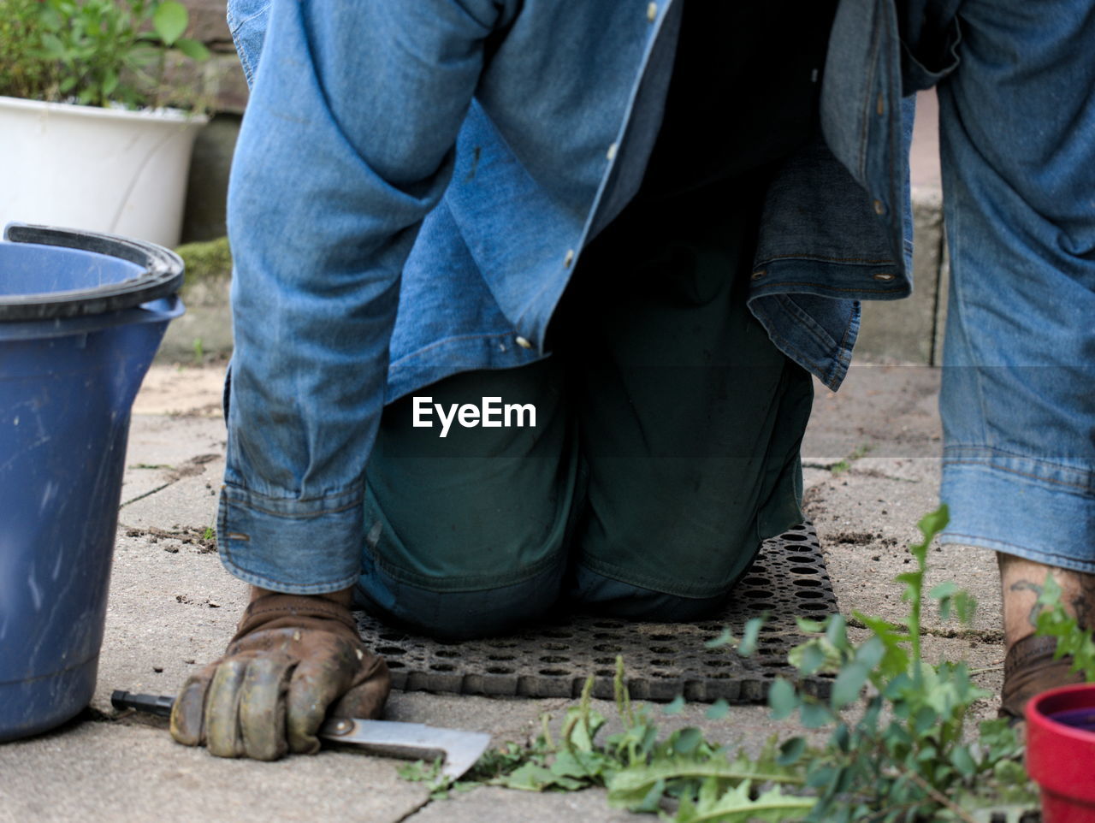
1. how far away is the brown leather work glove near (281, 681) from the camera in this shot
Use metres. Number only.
1.37
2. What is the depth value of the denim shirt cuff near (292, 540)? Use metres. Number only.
1.43
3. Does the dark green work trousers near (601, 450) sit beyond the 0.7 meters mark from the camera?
Yes
